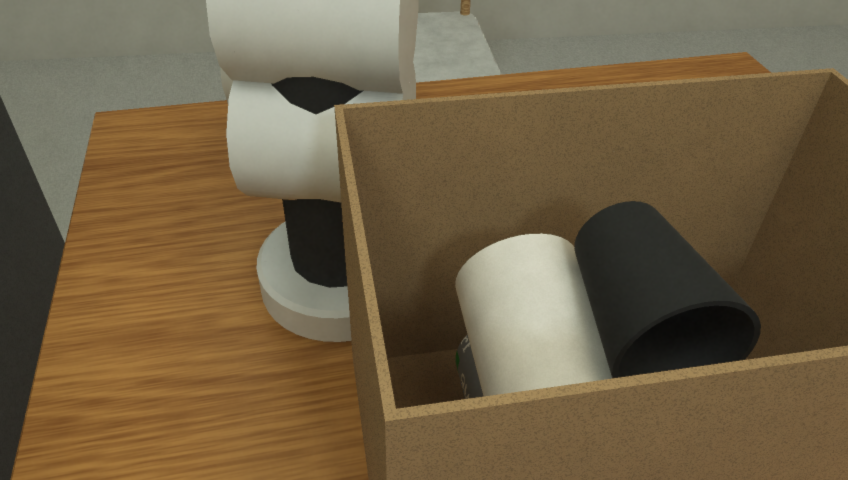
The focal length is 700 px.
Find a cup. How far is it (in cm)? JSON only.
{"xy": [656, 287], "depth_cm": 30.6}
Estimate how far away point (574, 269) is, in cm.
37.3
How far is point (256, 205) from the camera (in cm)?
65.5
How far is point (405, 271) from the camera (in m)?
0.463
